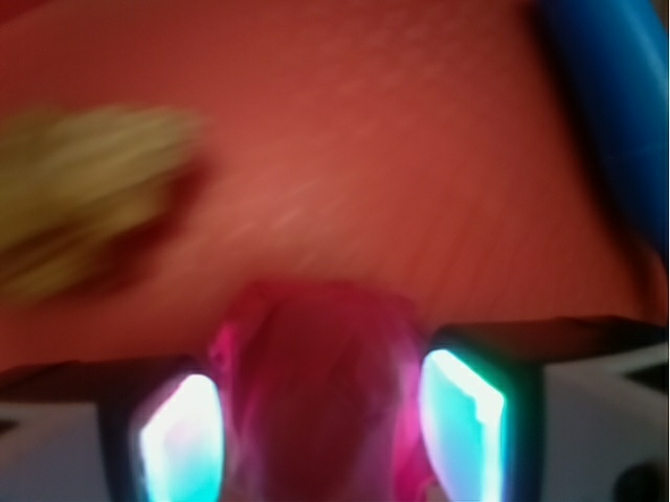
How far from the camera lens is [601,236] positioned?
106mm

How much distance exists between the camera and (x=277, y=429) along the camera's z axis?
8.3 cm

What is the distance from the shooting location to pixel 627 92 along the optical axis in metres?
0.087

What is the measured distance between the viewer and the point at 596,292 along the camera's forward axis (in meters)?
0.105

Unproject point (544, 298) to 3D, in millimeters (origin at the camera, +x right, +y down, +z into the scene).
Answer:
(69, 13, 101)

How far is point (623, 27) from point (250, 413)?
14.6 centimetres

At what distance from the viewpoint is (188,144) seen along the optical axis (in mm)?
86

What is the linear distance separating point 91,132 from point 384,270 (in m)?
0.082

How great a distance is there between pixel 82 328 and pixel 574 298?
5.53 inches

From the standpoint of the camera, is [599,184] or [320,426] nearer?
[320,426]

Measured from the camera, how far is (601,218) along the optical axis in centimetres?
10.6

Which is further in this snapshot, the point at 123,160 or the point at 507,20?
the point at 507,20

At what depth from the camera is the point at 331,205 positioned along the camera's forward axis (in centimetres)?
9.3

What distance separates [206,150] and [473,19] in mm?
90

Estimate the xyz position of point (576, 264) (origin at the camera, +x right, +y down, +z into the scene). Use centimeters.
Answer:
(8.1, 0.3, 10.4)

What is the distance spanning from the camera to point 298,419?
8.3 cm

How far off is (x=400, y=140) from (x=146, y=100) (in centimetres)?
6.8

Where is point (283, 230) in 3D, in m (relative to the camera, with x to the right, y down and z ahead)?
(-0.009, -0.007, 0.091)

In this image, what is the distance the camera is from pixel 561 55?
0.104 metres

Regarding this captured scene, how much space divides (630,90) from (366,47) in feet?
0.249

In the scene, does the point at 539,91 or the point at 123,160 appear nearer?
the point at 123,160
